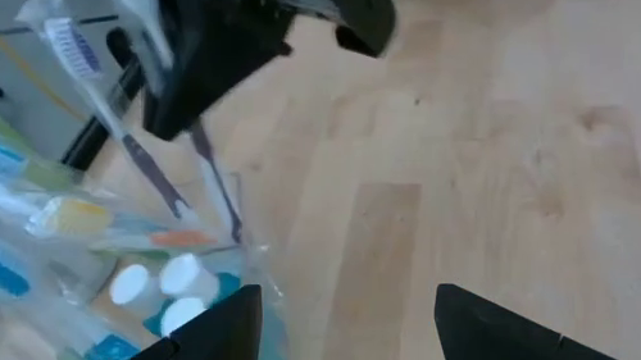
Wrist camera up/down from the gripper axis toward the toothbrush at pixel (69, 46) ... up
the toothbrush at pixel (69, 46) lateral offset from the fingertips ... 4.5 in to the left
